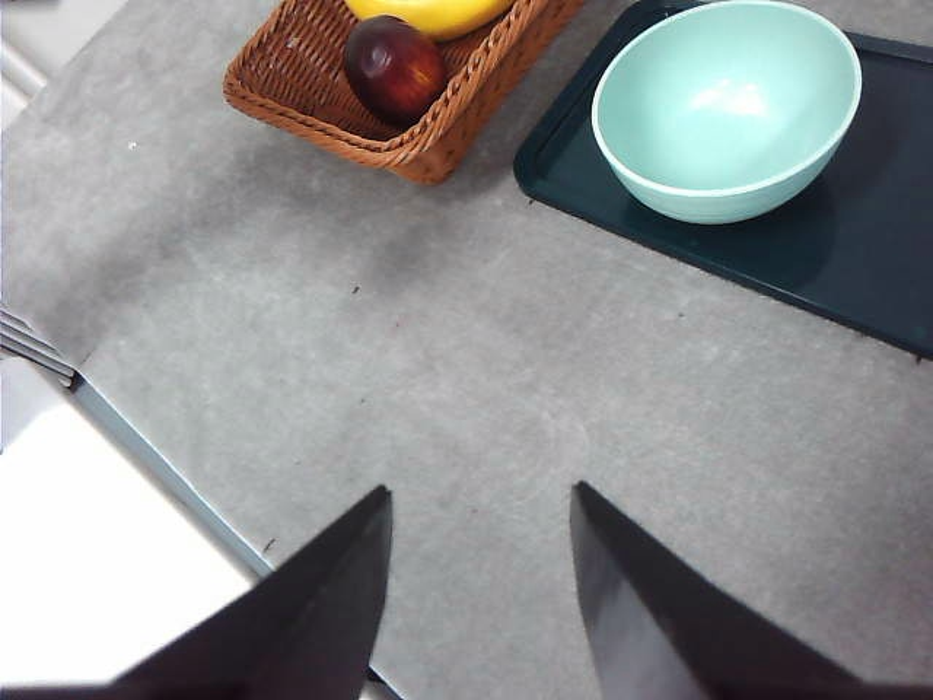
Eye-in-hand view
### Which of the basket at (283, 79) and the bowl at (726, 105) is the more distant one from the gripper's fingertips?
[A] the basket [B] the bowl
A

### which is farther from the gripper fingertips, the dark tray at (843, 254) or the dark reddish fruit at (394, 66)?
[A] the dark tray [B] the dark reddish fruit
B

